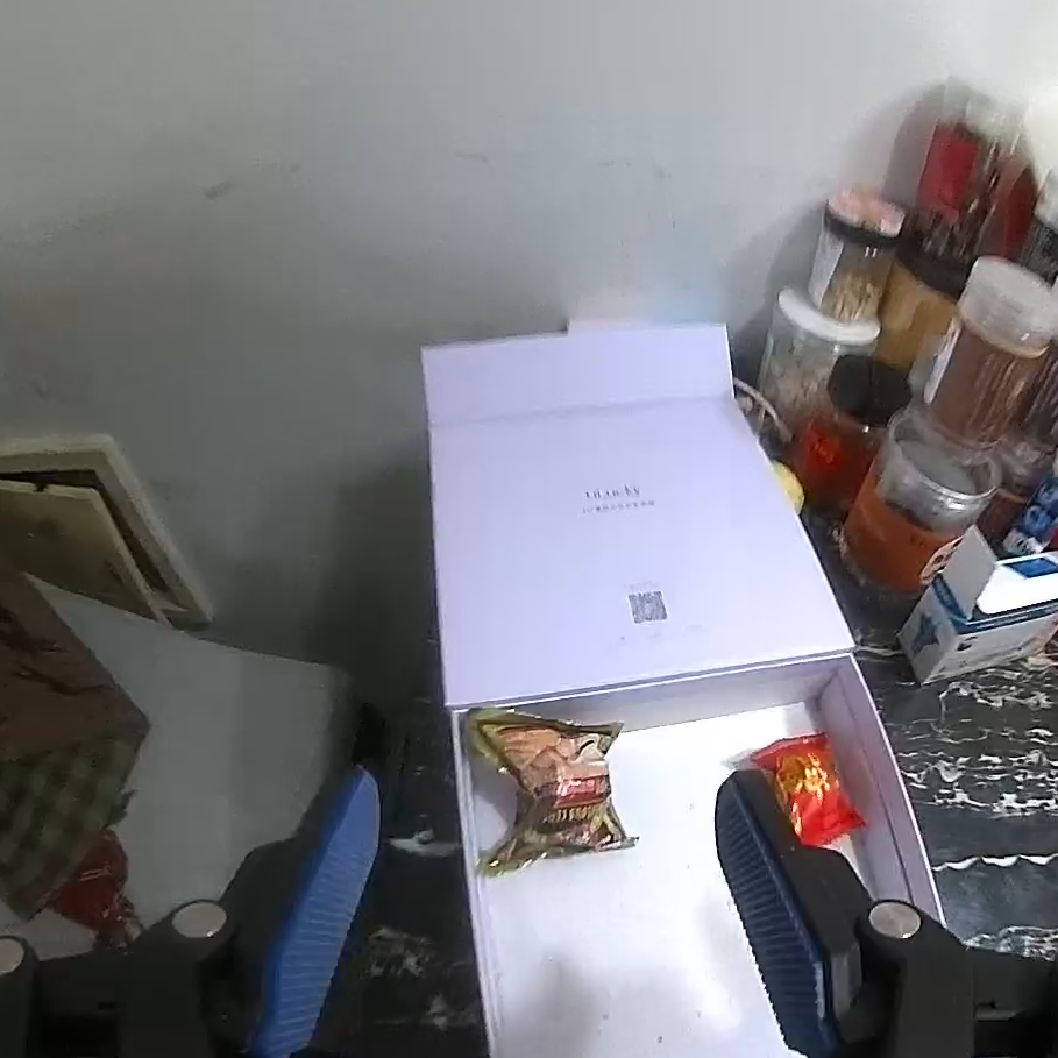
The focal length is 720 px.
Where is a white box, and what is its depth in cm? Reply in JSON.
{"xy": [630, 570], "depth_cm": 39.9}
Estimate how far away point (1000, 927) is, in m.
0.325
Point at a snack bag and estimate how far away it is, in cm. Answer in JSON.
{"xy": [558, 760], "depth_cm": 33.2}
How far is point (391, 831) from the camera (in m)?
0.375
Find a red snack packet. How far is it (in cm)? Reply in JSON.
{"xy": [804, 771], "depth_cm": 35.6}
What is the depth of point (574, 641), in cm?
37.2
